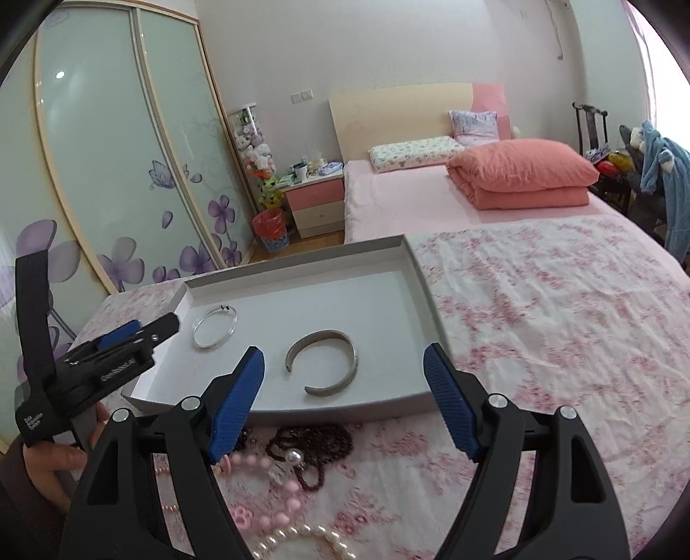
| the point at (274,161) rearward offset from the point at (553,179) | 4 ft. |
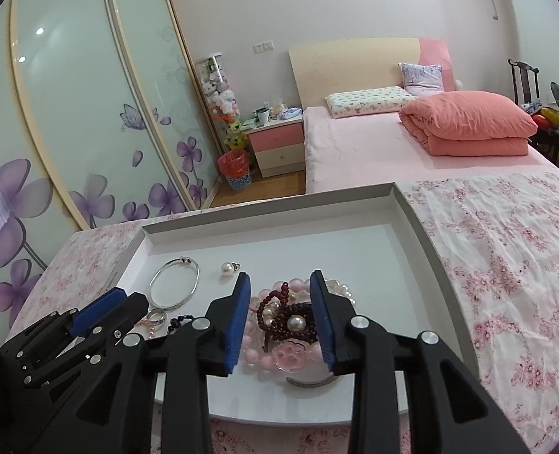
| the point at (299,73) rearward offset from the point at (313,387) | 5 ft. |
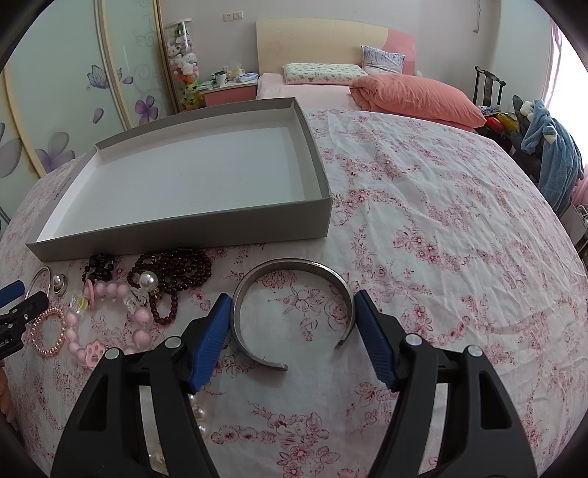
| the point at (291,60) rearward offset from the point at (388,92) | 2 ft. |
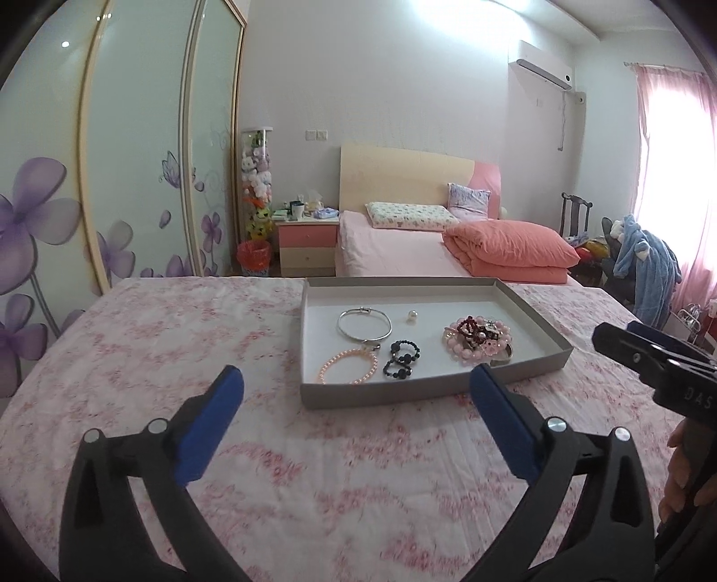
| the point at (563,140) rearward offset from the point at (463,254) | 2 ft. |
